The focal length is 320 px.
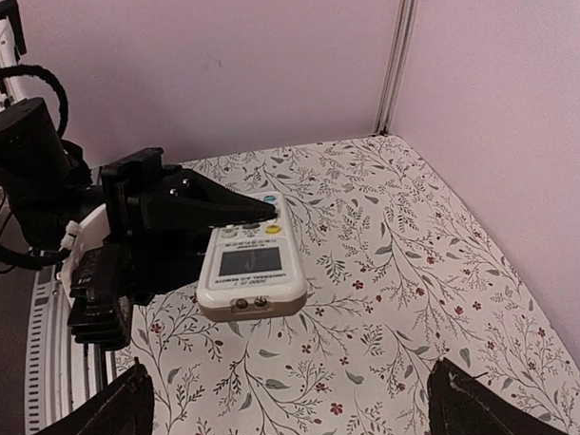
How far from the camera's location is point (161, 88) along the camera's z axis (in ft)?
1.998

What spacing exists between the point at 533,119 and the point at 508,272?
0.940ft

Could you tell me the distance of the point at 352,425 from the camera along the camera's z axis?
13.50 inches

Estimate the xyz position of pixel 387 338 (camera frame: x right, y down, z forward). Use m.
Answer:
(0.140, 0.174, 0.431)

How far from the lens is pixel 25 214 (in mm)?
194

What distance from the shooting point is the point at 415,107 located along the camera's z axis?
2.406 ft

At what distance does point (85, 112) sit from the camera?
1.887ft

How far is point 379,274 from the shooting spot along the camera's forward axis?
20.05 inches

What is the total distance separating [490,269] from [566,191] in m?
0.203

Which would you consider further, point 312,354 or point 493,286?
point 493,286

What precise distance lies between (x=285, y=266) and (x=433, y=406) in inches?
3.46

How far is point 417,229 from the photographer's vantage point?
0.585 meters

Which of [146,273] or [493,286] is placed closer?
[146,273]

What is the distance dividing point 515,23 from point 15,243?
3.390ft

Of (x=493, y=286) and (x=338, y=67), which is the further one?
(x=338, y=67)

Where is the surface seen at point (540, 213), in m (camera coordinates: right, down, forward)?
(0.449, -0.008, 0.462)

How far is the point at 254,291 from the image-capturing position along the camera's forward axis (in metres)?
0.132

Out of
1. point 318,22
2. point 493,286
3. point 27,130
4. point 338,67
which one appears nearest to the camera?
point 27,130

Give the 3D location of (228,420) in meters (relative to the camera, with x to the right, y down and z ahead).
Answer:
(-0.075, 0.250, 0.341)

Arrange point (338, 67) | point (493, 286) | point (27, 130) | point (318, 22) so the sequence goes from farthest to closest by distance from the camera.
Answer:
1. point (338, 67)
2. point (318, 22)
3. point (493, 286)
4. point (27, 130)

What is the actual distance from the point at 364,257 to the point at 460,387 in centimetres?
46.7

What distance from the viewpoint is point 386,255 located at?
537mm

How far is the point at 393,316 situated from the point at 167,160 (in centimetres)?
59.7
